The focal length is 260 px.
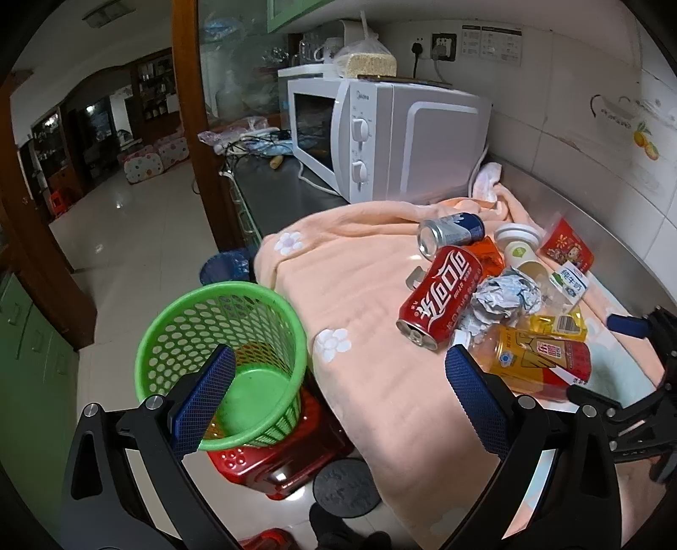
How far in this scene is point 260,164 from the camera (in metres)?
0.72

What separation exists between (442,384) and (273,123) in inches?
41.26

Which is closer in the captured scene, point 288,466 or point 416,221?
point 416,221

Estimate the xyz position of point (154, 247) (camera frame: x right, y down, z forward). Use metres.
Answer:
(-1.472, -0.204, 1.666)

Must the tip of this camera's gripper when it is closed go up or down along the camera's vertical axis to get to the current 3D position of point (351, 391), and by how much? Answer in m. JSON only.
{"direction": "down", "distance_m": 0.087}

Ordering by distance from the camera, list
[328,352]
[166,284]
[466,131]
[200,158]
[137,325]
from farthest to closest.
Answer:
[166,284], [137,325], [200,158], [466,131], [328,352]

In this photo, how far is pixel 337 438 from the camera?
62.2cm

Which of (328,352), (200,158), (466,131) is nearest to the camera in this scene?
(328,352)

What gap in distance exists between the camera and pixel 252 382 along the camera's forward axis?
521 mm

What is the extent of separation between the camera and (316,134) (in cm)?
52.9

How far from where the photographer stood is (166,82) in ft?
9.27

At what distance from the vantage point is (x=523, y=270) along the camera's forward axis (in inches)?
11.83

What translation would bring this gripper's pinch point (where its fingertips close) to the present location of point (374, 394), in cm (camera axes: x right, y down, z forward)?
(3.4, 8.9, 11.3)

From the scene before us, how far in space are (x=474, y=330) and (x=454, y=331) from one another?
0.147 ft

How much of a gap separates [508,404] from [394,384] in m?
0.20

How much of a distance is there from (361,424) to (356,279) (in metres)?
0.19

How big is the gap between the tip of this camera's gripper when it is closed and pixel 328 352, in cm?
16.6

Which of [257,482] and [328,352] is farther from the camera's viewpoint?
[257,482]

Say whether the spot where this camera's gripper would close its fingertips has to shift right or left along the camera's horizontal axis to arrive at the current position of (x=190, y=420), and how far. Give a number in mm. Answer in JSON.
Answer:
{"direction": "left", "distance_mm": 50}

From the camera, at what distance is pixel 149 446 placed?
0.144 feet

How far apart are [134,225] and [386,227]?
8.557 feet

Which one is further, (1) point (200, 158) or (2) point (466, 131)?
(1) point (200, 158)

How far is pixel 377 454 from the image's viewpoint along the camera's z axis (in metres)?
0.21

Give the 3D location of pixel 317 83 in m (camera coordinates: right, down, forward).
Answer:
(-0.049, -0.386, 0.426)

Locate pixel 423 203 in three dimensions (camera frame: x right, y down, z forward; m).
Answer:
(0.160, -0.134, 0.475)

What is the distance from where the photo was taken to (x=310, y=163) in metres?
0.62

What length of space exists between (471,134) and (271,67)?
93.1cm
